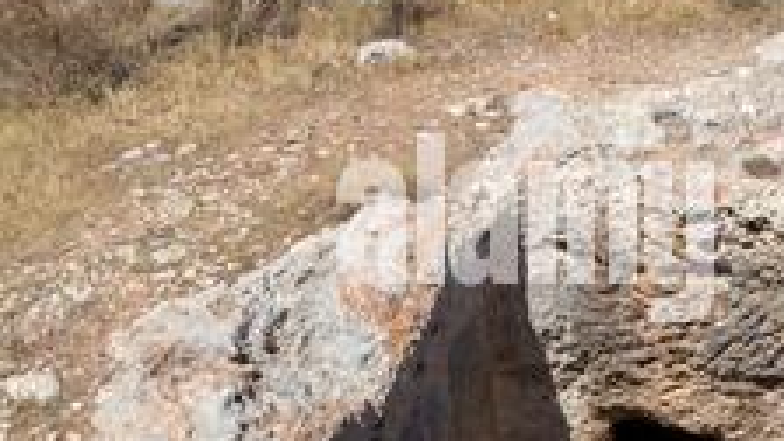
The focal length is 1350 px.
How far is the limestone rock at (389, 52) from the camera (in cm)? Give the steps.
Endpoints: (355, 56), (415, 49)
True span: about 27.8 cm
Span in pixels = sqrt((415 - 355)^2 + (56 - 49)^2) = 60 px
Depth = focal length * true span / span in pixels = 1350 * 27.8 / 60 = 625.5 cm
